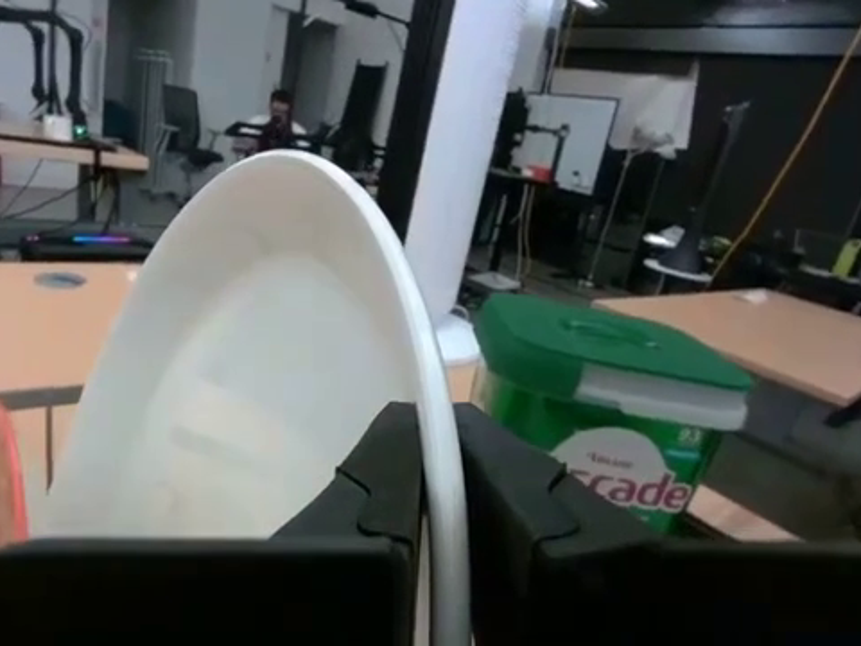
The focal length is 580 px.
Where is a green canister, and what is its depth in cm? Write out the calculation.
Pixel: (603, 384)
Endpoints: (481, 309), (709, 456)
Size in the image = √((709 - 481)² + (456 - 309)²) = 271 px
Real size ≈ 17.1 cm
Distance from the camera = focal length × real size / size in the image = 580 × 17.1 / 271 = 36.6 cm
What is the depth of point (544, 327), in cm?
38.4
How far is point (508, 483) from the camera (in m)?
0.070
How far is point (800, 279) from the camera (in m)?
3.303
